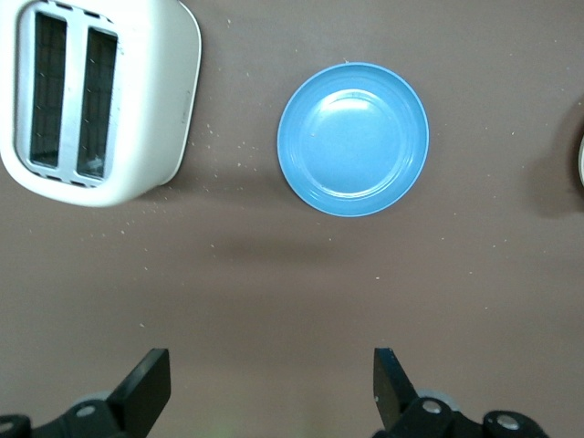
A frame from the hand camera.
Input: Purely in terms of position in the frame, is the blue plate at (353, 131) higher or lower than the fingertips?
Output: The blue plate at (353, 131) is higher in the frame.
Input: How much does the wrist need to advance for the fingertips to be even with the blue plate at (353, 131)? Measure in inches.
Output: I'd say 12.9 in.
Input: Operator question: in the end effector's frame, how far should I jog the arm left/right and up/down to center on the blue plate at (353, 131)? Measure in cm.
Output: The gripper should go 8.8 cm right and 15.7 cm up.
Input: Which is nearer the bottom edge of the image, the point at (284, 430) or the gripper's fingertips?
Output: The point at (284, 430) is nearer the bottom of the image than the gripper's fingertips.
